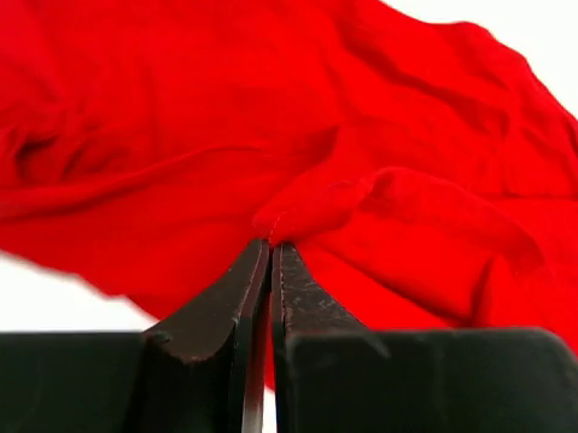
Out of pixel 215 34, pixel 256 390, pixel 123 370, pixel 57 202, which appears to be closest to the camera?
pixel 123 370

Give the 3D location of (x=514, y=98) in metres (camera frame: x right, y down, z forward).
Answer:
(0.136, -0.071, 0.279)

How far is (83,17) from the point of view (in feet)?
0.91

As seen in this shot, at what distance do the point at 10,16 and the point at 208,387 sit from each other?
1.007 feet

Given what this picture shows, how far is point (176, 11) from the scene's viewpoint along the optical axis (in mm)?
279

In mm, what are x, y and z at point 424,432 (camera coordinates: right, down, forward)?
(9, 14, 30)

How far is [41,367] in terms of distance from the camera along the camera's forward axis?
0.03 metres

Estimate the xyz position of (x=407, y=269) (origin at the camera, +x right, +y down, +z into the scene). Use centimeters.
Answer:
(6.7, 3.0, 26.7)

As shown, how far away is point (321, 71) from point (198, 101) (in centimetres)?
7.6

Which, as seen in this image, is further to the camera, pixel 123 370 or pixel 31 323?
pixel 31 323

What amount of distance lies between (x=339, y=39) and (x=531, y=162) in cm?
13.8

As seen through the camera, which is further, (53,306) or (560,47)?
(560,47)

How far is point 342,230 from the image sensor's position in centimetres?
27.1

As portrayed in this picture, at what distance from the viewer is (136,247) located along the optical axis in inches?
10.55

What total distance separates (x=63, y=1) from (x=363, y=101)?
7.55 inches

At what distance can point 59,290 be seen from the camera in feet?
0.89

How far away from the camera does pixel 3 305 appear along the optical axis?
0.27 meters

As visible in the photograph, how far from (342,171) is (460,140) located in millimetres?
75

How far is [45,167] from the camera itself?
267 millimetres

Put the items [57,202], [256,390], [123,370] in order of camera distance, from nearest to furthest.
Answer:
1. [123,370]
2. [256,390]
3. [57,202]

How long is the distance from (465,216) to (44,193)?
23.5 centimetres

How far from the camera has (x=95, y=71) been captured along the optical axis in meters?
0.28

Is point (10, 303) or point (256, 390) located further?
point (10, 303)
